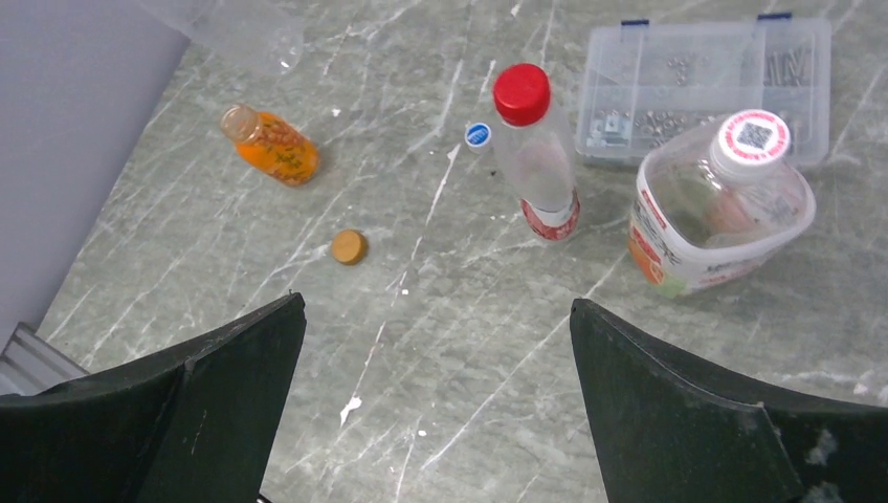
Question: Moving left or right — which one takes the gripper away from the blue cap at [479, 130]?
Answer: left

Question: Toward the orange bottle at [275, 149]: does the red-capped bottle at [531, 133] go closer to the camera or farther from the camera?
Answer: farther

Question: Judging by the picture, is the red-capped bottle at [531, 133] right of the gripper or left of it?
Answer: right

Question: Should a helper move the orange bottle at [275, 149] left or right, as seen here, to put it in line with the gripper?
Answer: right

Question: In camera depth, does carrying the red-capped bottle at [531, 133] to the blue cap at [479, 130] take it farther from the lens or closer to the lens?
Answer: farther

